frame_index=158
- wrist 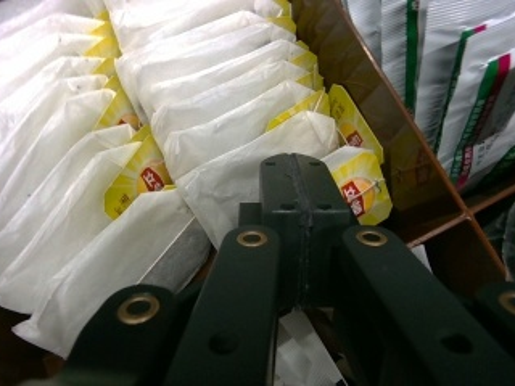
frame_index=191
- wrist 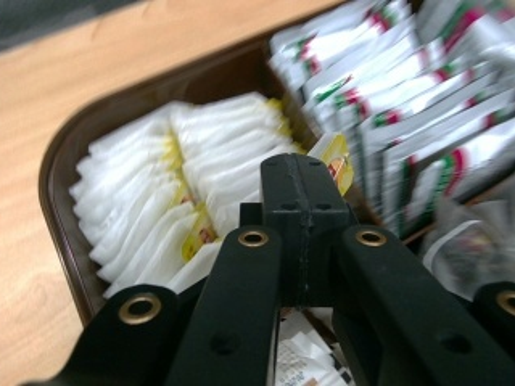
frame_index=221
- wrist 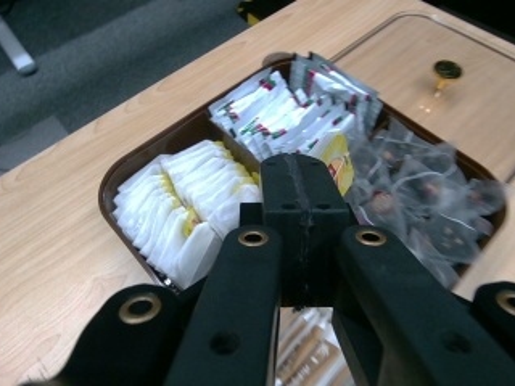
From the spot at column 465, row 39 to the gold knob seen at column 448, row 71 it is 0.128 m.
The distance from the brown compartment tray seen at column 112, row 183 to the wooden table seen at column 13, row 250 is 0.123 m.
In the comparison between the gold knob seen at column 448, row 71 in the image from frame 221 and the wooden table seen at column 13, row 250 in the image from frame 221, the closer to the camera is the wooden table.
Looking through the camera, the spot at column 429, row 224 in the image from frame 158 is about 0.096 m away.
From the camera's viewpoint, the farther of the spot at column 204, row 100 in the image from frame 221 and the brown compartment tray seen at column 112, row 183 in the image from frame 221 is the spot at column 204, row 100 in the image from frame 221.
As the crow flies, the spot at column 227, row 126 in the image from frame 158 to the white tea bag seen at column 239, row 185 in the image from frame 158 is 0.019 m.
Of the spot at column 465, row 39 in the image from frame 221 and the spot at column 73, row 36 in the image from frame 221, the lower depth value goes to the spot at column 465, row 39 in the image from frame 221.
